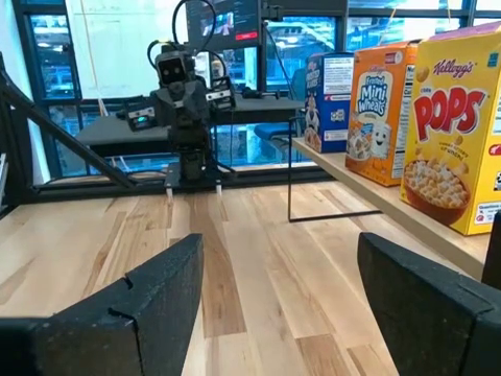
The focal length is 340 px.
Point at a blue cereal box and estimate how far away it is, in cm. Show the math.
Pixel: (328, 66)
Edge pixels: (324, 152), (330, 53)
Size in pixels = sqrt((330 - 324)**2 + (152 - 53)**2) = 99 px
Physical size ~ 12.0 cm
Depth = focal length * physical size / size in pixels = 340 * 12.0 / 99 = 41.2 cm
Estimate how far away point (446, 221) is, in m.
0.230
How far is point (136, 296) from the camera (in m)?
0.065
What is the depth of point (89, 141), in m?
1.052
